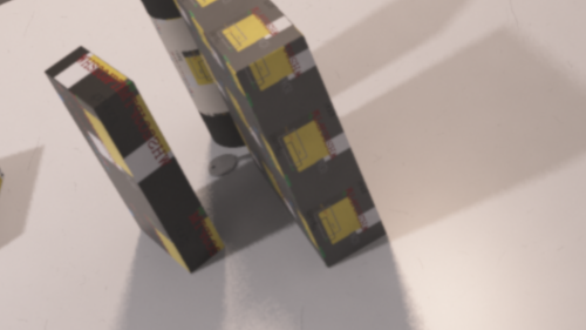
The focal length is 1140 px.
The range from the camera to the spot at column 131, row 135 is 86.2 cm.
In camera coordinates, the spot at column 150, row 153 has a depth of 87.8 cm.
Between the spot at column 352, row 196 and the key @ column 225, row 165, the lens is nearest to the spot at column 352, row 196.
The spot at column 200, row 12 appears at a camera distance of 85.0 cm.
